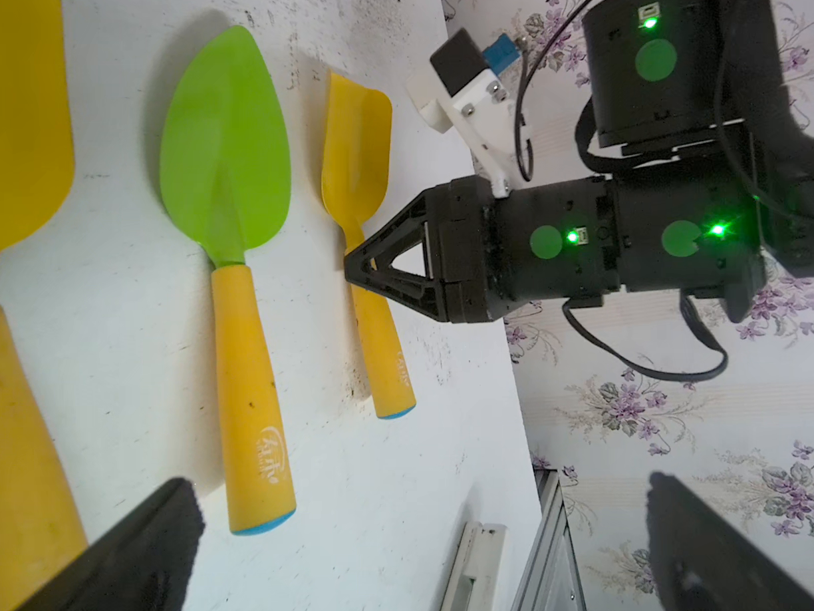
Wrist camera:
Along the line the hand is pointing, how far ahead of the fingertips does the yellow shovel seen at (360, 111) lie in centimeters?
24.3 cm
20 cm forward along the gripper axis — would that still leave it short of the bright green plastic shovel seen at (223, 153)? Yes or no?
no
Tell me whether the bright green plastic shovel seen at (223, 153) is left or right of the end effector.
left
What is the two-direction offset between the gripper axis and the yellow shovel seen at (360, 111) in centimeters?
4.8 cm to the left, 2.8 cm up
